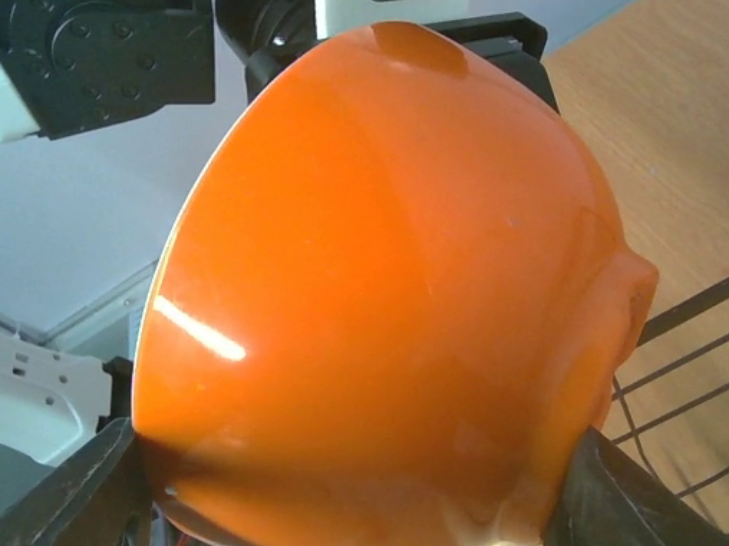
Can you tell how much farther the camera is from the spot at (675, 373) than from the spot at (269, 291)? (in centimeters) About 30.7 cm
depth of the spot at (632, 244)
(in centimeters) About 44.6 cm
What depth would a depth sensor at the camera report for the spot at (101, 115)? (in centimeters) About 21.1 cm
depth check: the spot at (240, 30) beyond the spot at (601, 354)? Yes
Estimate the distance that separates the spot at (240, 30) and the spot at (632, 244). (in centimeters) About 35.4 cm
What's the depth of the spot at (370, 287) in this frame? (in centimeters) About 7.8 cm
